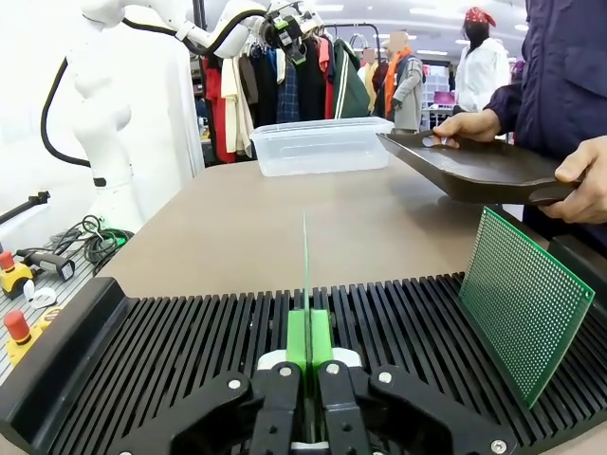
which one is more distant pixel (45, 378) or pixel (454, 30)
pixel (454, 30)
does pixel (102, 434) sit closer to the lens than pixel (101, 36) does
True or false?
True.
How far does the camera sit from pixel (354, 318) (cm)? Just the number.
25.1
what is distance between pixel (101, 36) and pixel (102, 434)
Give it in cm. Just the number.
94.0
